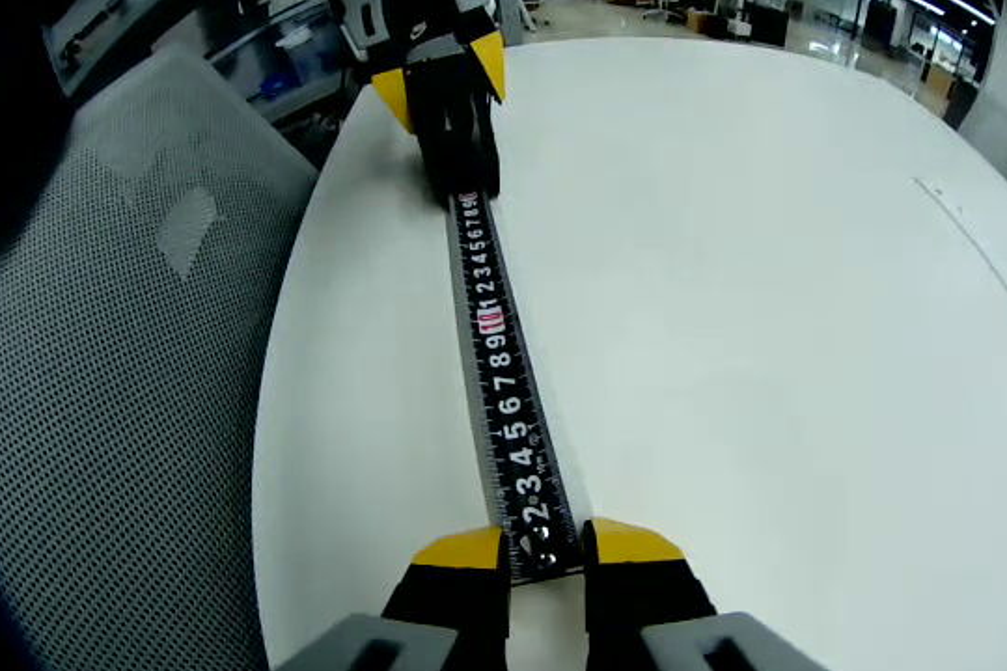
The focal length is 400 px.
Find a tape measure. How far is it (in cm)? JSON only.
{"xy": [517, 461], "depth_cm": 12.9}
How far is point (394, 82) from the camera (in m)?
0.192
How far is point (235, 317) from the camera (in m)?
0.188
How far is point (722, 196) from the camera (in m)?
0.227
